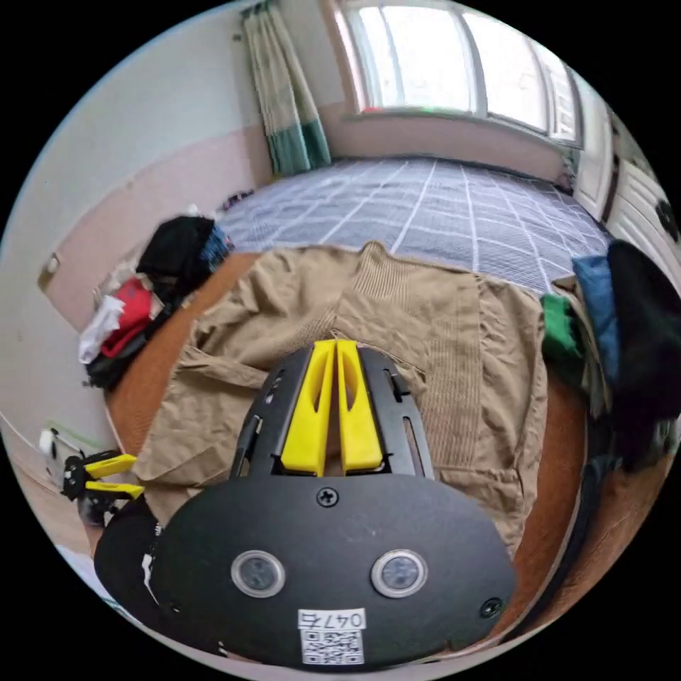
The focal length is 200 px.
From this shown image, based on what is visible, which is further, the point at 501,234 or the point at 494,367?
the point at 501,234

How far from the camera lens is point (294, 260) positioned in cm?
53.1

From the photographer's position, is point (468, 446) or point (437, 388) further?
point (437, 388)

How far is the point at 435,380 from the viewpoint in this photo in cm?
30.1

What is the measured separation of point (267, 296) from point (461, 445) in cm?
50.2

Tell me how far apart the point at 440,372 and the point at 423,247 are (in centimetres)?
39.6

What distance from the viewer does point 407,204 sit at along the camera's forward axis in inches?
27.45

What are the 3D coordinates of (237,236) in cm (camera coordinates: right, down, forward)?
(-51.1, -53.6, 80.6)

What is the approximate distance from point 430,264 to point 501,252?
0.903ft

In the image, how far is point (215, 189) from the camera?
1.201m

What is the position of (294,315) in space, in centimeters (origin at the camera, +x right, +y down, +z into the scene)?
(-10.5, -6.9, 42.3)

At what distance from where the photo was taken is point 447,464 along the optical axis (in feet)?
0.753

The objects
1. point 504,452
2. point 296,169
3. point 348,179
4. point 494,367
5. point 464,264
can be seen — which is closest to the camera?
point 504,452

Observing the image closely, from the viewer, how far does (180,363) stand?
368 mm

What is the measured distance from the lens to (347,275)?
1.530ft

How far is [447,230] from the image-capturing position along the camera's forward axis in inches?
21.84

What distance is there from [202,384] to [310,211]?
831 mm

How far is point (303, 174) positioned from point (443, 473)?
2196 millimetres

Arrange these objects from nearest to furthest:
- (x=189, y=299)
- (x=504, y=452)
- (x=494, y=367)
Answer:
(x=504, y=452) → (x=494, y=367) → (x=189, y=299)

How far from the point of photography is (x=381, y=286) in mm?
432

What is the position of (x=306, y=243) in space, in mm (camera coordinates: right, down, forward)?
(-121, -346, 611)

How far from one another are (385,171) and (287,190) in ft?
2.341

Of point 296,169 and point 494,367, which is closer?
point 494,367
